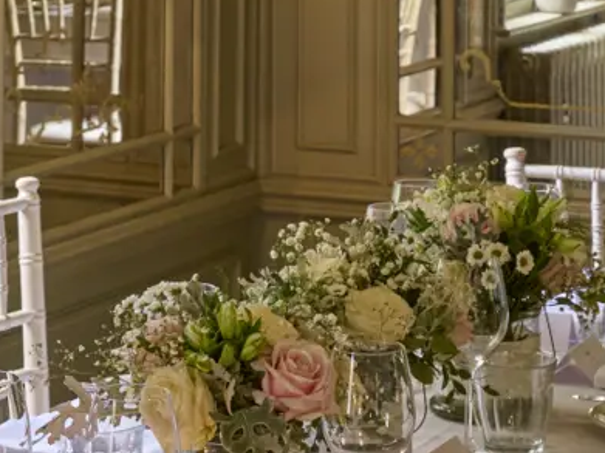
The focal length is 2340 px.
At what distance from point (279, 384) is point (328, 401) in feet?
0.19

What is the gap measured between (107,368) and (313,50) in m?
3.14

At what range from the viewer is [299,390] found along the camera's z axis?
7.63 feet

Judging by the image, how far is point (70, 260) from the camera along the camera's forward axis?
185 inches

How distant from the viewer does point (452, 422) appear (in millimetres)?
3083

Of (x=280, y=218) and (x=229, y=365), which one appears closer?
(x=229, y=365)

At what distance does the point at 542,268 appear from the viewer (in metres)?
2.94

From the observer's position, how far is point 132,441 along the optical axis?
7.46 feet

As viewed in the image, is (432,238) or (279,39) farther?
(279,39)

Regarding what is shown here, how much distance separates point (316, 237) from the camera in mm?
2719

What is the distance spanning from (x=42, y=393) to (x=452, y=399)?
724mm

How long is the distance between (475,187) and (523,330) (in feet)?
0.68

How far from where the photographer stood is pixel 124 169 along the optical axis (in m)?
4.97

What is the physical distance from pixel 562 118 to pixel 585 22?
0.22 metres

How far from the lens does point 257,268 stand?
5.49 metres

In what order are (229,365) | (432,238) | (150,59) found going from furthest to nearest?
(150,59), (432,238), (229,365)

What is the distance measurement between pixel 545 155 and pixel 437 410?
7.58ft

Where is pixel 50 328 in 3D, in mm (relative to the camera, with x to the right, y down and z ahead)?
(-502, 203, 4645)

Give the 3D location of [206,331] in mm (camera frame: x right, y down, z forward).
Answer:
(-97, 107, 2369)

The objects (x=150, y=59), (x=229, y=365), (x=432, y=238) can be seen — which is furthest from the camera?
(x=150, y=59)

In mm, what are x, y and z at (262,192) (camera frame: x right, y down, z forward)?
(-96, -80, 5549)

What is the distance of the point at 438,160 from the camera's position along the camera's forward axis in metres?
5.41
